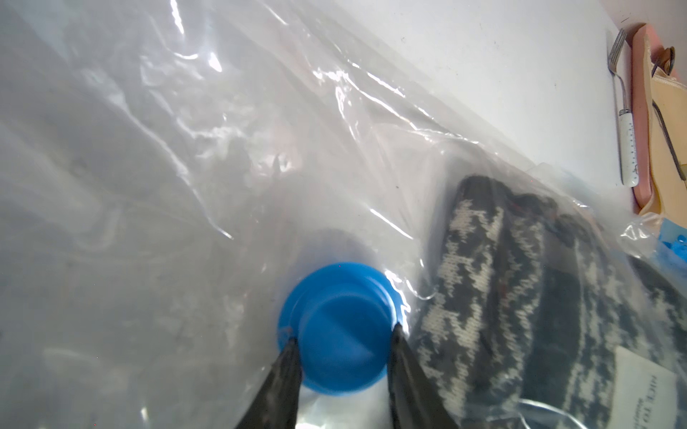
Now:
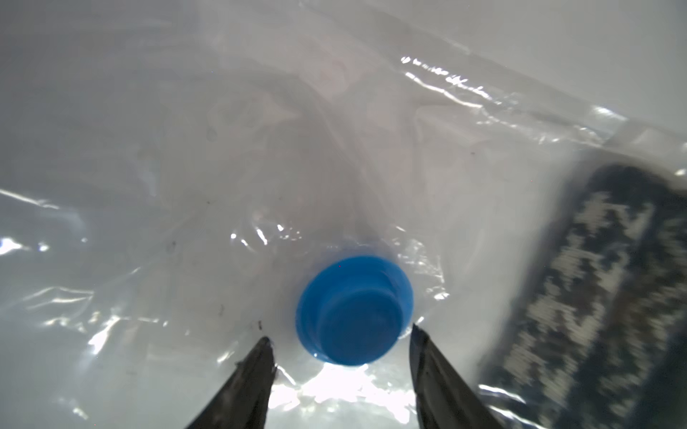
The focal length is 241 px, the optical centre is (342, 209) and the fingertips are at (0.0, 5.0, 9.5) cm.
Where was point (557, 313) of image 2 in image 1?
[445, 321]
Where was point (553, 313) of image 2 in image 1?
[442, 322]
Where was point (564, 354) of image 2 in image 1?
[455, 360]
